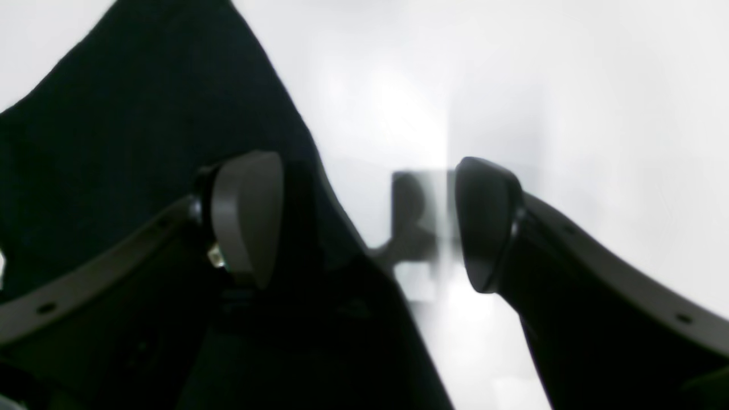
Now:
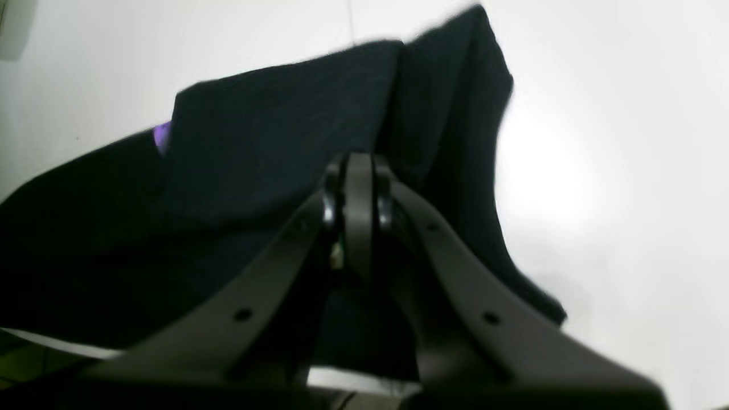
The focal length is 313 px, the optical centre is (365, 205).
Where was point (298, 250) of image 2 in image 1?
on the gripper
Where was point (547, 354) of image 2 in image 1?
on the gripper
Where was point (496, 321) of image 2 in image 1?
on the gripper
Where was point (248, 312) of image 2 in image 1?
on the gripper
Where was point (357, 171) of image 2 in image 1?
on the gripper
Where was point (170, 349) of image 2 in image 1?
on the gripper
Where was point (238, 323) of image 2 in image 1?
on the gripper
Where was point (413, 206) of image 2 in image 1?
on the gripper
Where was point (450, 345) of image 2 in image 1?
on the gripper
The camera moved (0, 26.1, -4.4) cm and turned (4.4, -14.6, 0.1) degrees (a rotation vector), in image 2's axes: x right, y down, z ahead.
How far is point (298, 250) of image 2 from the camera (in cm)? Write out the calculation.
Match in image 1: it moves with the camera, so can't triangulate
Estimated depth ~ 7.7 cm
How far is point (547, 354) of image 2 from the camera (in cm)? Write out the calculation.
Match in image 1: it moves with the camera, so can't triangulate
Estimated depth ~ 5.0 cm
